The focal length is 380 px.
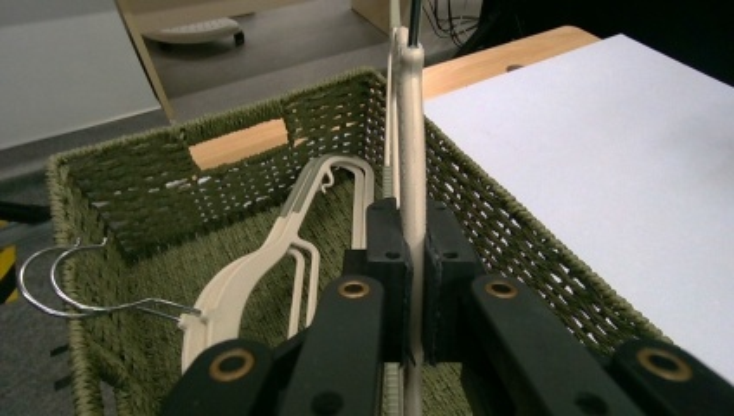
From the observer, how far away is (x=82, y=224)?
0.246 m

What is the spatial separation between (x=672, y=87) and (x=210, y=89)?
4.935 feet

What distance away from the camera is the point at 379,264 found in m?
0.076

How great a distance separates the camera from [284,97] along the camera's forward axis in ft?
1.021

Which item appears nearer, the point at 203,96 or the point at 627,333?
the point at 627,333

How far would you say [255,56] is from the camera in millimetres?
1722

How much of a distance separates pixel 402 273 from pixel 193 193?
0.295 m

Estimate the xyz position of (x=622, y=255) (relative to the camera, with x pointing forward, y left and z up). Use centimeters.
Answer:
(37.2, -25.4, -4.7)

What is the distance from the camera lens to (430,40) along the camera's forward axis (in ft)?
6.142

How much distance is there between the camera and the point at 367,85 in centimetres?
34.9

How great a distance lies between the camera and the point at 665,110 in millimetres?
546

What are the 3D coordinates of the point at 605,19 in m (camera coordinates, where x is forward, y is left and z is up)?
(1.173, -0.749, 0.592)

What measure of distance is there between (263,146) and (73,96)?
3.560ft

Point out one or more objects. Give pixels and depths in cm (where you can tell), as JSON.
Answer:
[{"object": "cream hanger", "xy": [412, 130]}, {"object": "basket", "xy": [520, 252], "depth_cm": 25.9}]

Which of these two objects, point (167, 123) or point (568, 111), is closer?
point (568, 111)

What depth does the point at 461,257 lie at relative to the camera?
7.6 centimetres

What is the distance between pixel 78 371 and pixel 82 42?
1.276 metres

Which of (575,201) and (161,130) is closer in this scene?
(161,130)
